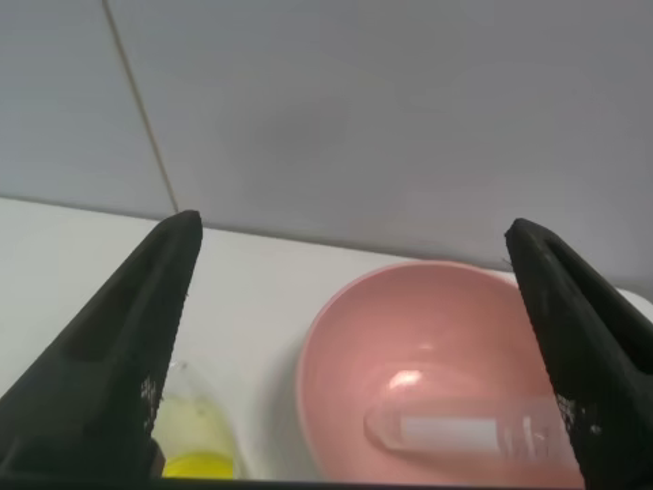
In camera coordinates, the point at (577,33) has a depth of 22 cm.
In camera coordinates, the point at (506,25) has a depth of 22 cm.
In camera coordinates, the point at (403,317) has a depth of 27 cm.
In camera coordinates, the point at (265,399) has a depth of 28 cm.
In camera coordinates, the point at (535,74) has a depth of 24 cm.
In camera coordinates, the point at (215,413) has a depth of 27 cm.
